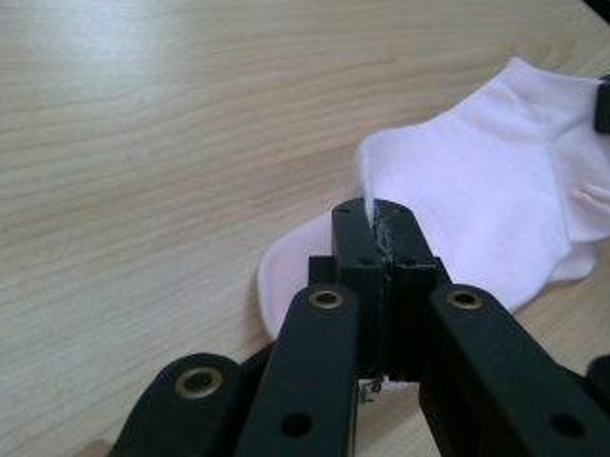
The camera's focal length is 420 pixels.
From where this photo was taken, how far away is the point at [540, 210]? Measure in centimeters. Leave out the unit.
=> 17.6
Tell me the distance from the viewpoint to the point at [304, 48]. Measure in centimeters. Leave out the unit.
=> 23.4
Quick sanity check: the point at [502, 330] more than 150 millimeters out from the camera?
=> no
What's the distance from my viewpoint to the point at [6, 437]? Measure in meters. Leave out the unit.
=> 0.109
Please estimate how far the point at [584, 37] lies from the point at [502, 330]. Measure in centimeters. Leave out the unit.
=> 45.1
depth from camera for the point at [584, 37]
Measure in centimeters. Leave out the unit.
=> 38.6
